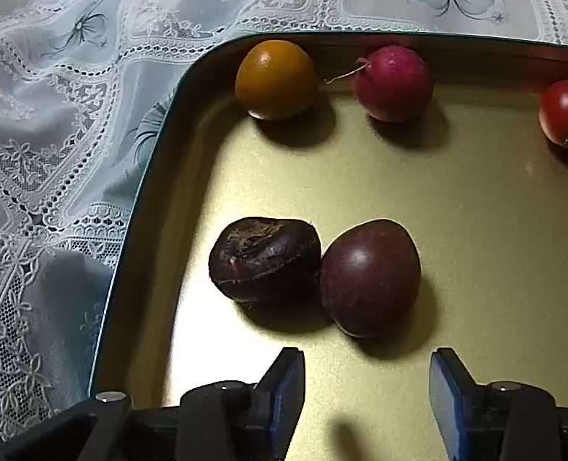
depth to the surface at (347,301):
184 mm
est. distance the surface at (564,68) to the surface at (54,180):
260 mm
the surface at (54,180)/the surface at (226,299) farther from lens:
the surface at (54,180)
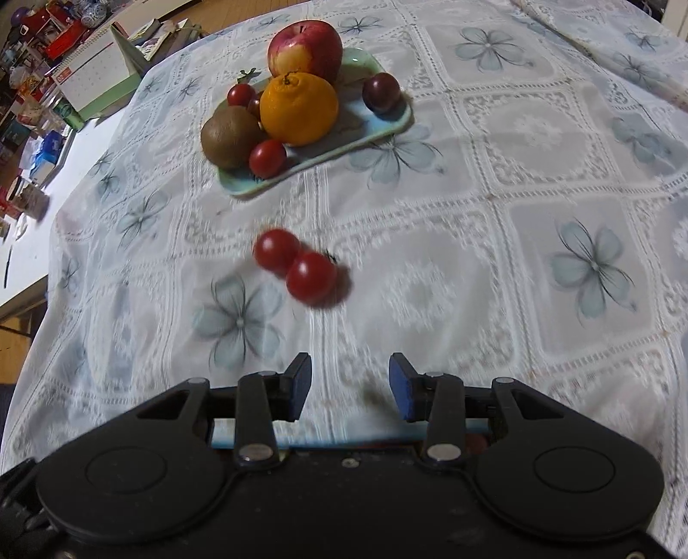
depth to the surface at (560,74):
220 mm
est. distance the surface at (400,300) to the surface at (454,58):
262 mm
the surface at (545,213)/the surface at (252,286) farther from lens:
the surface at (252,286)
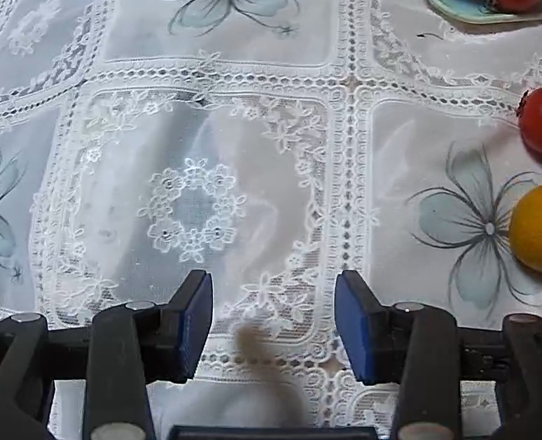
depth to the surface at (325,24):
244 mm
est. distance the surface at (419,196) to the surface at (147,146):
120 mm
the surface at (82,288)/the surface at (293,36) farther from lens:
the surface at (293,36)
